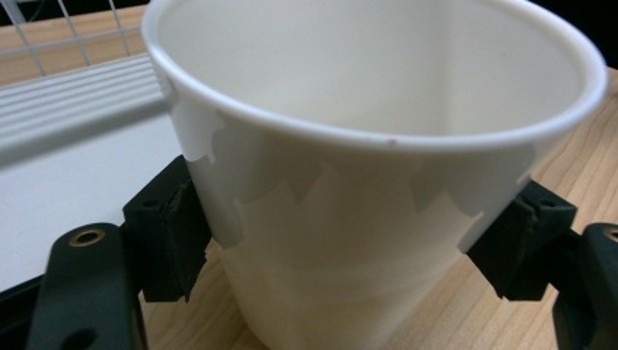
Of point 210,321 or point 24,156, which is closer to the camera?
point 210,321

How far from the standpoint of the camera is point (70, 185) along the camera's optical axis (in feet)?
0.450

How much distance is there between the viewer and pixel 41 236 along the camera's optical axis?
118mm

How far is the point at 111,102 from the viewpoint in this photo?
17.6 centimetres

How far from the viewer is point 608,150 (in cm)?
21.0

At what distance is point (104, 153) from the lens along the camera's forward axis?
0.154 meters

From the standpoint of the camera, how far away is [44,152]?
5.79 inches

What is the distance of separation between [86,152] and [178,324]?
0.320ft

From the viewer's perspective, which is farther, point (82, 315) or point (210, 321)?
point (210, 321)

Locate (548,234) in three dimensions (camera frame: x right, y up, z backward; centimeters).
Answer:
(5.4, -1.3, -7.1)

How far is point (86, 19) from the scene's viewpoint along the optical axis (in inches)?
11.58

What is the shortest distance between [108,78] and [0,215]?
0.343ft

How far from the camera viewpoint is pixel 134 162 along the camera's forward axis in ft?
0.505

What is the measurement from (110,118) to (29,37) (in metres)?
0.178

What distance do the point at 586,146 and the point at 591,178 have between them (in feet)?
0.118

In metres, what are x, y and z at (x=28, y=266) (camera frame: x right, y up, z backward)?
(-0.098, -0.032, -0.109)

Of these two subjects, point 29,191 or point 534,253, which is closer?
point 534,253

